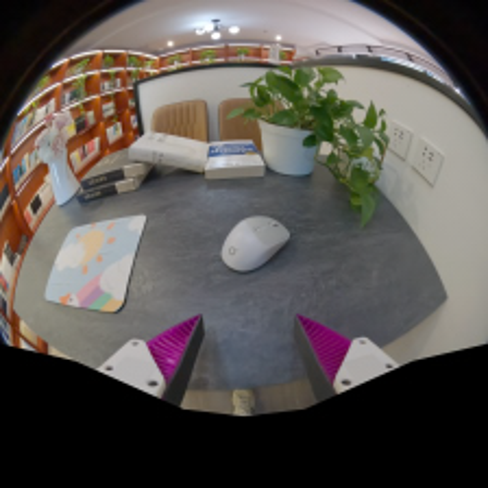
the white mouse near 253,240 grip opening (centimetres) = 6.2
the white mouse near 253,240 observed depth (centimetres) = 24.9
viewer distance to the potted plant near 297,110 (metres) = 0.278
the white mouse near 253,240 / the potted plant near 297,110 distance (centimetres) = 25.9
